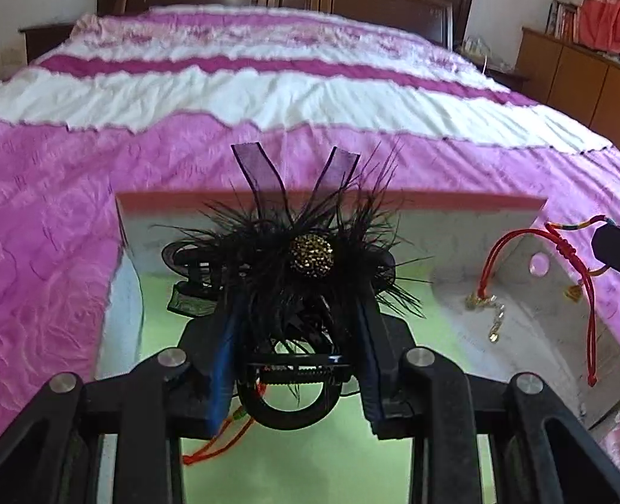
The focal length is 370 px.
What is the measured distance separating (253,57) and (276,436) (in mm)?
838

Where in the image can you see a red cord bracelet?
(566,248)

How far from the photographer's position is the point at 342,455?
164mm

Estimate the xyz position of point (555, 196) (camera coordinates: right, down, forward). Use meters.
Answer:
(0.329, -0.061, 0.410)

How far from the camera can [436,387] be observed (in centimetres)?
7.2

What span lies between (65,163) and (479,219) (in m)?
0.383

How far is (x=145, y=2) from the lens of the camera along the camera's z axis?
1303mm

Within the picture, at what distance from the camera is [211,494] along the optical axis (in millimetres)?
138

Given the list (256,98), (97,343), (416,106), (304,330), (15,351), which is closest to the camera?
(304,330)

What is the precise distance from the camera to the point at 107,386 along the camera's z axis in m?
0.073

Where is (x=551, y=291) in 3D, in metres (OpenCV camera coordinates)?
(0.177, 0.036, 0.228)

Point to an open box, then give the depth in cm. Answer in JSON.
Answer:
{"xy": [480, 224], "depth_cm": 22.6}

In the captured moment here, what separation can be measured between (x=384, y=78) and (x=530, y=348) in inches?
28.95

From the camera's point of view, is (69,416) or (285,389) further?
(285,389)

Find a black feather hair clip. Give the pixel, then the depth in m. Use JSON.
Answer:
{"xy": [294, 272], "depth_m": 0.108}

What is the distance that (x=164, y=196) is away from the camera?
168 mm

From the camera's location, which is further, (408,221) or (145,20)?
(145,20)

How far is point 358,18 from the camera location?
4.989 ft

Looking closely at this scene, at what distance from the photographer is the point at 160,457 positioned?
0.054 m

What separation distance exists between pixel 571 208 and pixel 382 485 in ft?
1.387
